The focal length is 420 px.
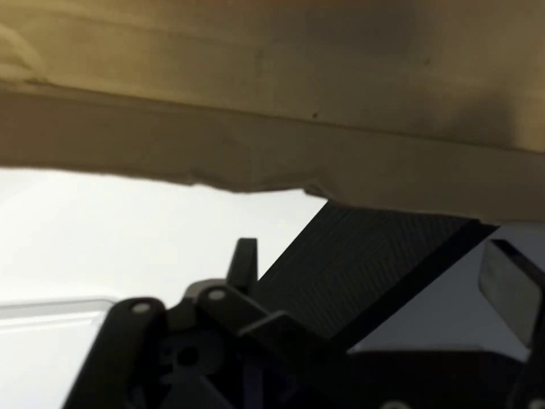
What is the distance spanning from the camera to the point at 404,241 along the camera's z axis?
162.0cm

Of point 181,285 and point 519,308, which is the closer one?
point 519,308

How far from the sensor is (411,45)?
0.180m

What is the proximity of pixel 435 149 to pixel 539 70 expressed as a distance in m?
0.063

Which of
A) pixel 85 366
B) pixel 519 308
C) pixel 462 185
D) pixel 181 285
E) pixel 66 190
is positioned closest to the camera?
pixel 85 366

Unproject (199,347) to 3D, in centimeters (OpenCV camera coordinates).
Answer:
(-2.0, 3.9, 11.6)

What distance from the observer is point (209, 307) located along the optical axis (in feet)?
0.361

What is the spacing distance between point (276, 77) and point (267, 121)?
18 millimetres

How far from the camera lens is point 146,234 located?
35.0 centimetres

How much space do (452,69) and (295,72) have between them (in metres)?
0.073

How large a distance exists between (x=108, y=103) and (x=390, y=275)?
171.9cm

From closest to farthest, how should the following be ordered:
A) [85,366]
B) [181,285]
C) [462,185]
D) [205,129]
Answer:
[85,366], [205,129], [462,185], [181,285]

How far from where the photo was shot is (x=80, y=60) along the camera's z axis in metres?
0.152

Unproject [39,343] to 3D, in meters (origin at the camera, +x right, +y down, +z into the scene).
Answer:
(-0.232, 0.139, 0.428)

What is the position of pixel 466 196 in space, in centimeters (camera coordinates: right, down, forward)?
(8.4, -0.4, 17.8)

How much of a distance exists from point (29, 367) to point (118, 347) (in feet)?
1.463

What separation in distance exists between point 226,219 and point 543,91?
0.237 metres

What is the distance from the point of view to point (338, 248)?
5.268 feet

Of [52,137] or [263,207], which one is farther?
[263,207]

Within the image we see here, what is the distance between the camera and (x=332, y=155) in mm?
173

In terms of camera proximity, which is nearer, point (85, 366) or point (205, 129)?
point (85, 366)

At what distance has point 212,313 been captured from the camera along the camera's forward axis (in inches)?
4.23

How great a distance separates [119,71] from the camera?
0.157 metres
